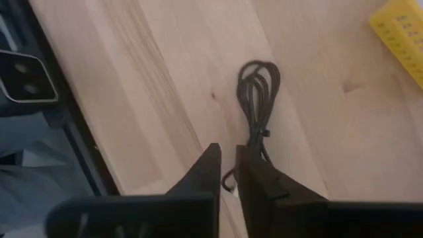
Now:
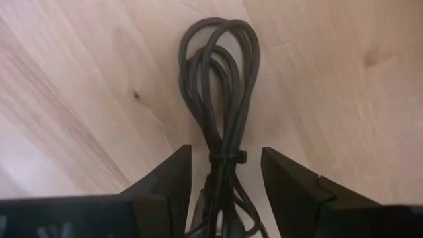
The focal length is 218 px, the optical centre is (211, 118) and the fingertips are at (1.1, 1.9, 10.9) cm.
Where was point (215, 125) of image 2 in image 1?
[254, 114]
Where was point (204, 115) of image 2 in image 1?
[248, 110]
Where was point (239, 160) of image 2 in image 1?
[265, 135]
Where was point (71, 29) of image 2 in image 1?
[188, 60]
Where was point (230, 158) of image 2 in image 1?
[260, 132]
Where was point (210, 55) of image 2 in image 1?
[254, 78]
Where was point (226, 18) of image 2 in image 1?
[262, 60]
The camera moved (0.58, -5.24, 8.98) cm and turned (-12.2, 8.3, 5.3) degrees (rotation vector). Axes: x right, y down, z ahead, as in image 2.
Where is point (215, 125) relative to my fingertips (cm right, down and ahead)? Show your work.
In image 1: (254, 114)
Lens distortion: small
Without the rotation = (254, 114) rotated by (12.2, -8.3, -5.3) degrees = (220, 65)
Parallax in y = 65 - 125 = -60 px
Pixels from centre = 65 - 118 = -53 px
Depth = (focal length · move down - pixels from centre · move ahead) / parallax = (218 · (-5.24) - (-53) · 8.98) / (-60) = (-1142.32 - (-475.94)) / (-60) = -666.38 / (-60) = 11.1 cm
Right of the camera = (x - centre x) · depth / focal length = (215 - 211) · 11.1 / 218 = 0.2 cm
Down from the camera = (y - centre y) · depth / focal length = (125 - 118) · 11.1 / 218 = 0.4 cm
From the fingertips = (right, down, depth) - fingertips = (0.2, 0.4, 11.1) - (1.1, 1.9, 10.9) = (-0.9, -1.5, 0.2) cm
Between the fingers? maybe
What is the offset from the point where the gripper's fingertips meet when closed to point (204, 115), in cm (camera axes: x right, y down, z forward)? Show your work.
In image 1: (248, 110)
Lens distortion: small
Without the rotation = (248, 110) rotated by (12.2, -8.3, -5.3) degrees = (214, 61)
Parallax in y = 61 - 115 = -54 px
Pixels from centre = 61 - 118 = -57 px
Depth = (focal length · move down - pixels from centre · move ahead) / parallax = (218 · (-5.24) - (-57) · 8.98) / (-54) = (-1142.32 - (-511.86)) / (-54) = -630.46 / (-54) = 11.7 cm
Right of the camera = (x - centre x) · depth / focal length = (204 - 211) · 11.7 / 218 = -0.4 cm
Down from the camera = (y - centre y) · depth / focal length = (115 - 118) · 11.7 / 218 = -0.2 cm
From the fingertips = (right, down, depth) - fingertips = (-0.4, -0.2, 11.7) - (1.1, 1.9, 10.9) = (-1.5, -2.1, 0.8) cm
Between the fingers? maybe
